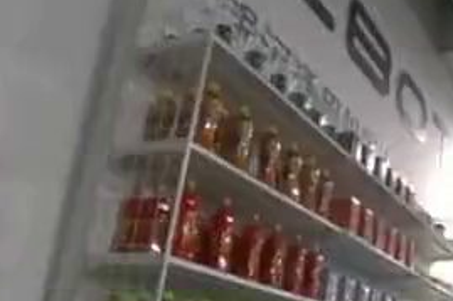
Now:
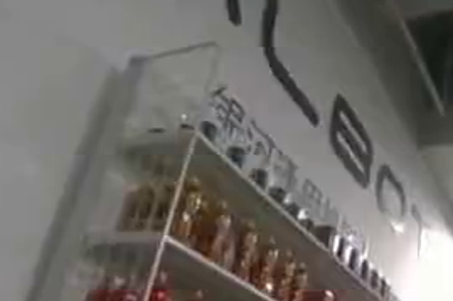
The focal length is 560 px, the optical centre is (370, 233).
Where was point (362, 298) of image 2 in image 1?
[388, 205]
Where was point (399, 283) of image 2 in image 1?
[423, 192]
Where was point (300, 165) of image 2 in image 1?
[318, 73]
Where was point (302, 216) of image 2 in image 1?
[324, 122]
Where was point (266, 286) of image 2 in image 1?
[293, 193]
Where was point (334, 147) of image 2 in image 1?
[351, 53]
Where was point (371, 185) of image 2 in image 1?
[391, 93]
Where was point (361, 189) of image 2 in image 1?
[381, 97]
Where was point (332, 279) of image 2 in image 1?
[357, 187]
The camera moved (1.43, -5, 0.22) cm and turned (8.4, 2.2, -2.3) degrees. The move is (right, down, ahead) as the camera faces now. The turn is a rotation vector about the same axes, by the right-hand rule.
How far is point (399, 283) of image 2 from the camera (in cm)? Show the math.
Same point in image 1: (423, 192)
Lens distortion: small
Without the rotation = (423, 192) rotated by (-8.4, -2.2, 2.3) degrees = (401, 276)
Parallax in y = 276 - 283 = -7 px, too small to triangulate
Depth by eye ~ 433.2 cm
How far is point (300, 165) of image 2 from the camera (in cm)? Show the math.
Same point in image 1: (318, 73)
Lens distortion: small
Without the rotation = (318, 73) rotated by (-8.4, -2.2, 2.3) degrees = (303, 156)
Parallax in y = 156 - 165 = -9 px, too small to triangulate
Depth by eye ~ 295.8 cm
